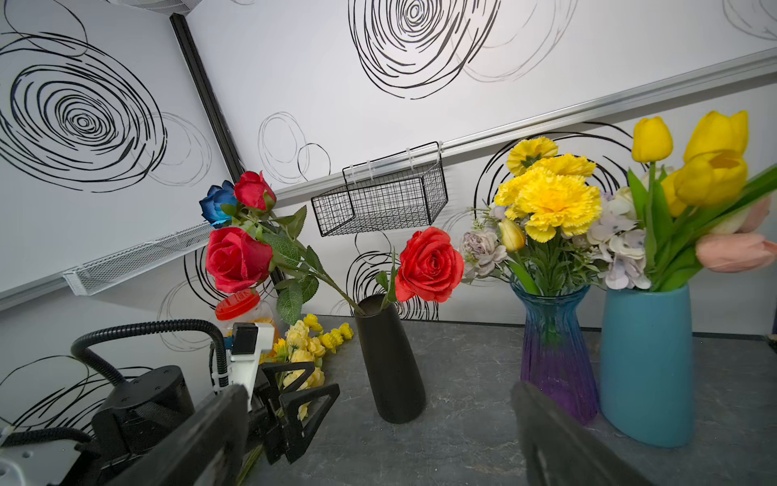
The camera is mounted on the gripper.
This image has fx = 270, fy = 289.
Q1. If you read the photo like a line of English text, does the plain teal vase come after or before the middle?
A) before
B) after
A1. B

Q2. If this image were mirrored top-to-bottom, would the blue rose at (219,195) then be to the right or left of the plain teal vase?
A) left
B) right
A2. A

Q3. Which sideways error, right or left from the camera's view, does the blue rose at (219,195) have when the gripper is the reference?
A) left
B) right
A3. A

